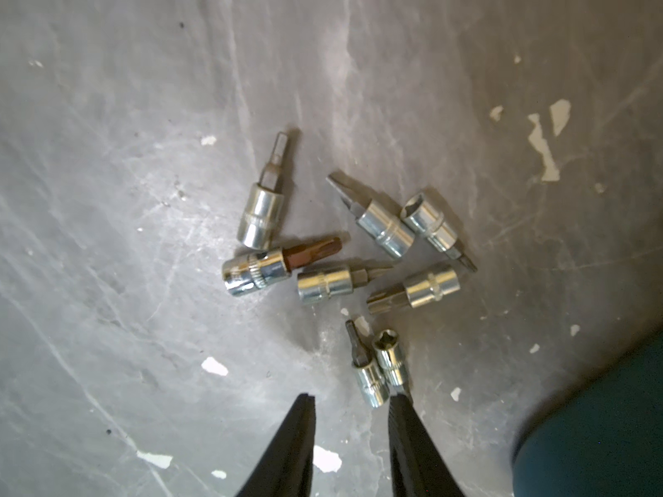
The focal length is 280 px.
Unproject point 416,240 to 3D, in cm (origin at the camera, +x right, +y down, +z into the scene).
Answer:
(3.0, -0.3, 9.8)

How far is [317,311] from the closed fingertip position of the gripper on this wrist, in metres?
0.033

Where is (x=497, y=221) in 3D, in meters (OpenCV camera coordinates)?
(0.060, -0.009, 0.097)

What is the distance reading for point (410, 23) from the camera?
79mm

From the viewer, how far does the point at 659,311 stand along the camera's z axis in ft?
0.356

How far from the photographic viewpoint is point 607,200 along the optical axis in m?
0.094

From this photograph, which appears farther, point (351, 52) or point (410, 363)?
point (410, 363)

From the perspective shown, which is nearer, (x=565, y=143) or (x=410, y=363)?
(x=565, y=143)

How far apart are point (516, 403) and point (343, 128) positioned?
134 millimetres

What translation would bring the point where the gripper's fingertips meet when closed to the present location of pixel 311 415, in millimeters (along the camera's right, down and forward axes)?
(-14, 5, 5)

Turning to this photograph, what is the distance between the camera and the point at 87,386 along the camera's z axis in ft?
0.377

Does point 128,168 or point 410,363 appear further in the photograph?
point 410,363

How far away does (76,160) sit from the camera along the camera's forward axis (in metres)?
0.089

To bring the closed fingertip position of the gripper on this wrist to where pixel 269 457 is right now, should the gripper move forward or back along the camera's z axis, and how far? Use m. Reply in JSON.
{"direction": "back", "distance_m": 0.026}

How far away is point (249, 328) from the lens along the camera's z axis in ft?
0.356

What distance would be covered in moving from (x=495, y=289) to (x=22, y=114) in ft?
0.527

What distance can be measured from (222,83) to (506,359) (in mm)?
142

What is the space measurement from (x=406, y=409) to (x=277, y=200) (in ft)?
0.234

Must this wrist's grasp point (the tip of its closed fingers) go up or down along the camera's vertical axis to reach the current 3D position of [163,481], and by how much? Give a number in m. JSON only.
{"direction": "down", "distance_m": 0.048}

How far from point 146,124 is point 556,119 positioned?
0.127 metres

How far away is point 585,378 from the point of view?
119mm

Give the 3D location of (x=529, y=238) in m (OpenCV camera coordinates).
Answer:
(0.073, -0.003, 0.099)

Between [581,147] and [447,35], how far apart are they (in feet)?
0.189

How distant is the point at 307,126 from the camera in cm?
8.7

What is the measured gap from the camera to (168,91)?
0.084m
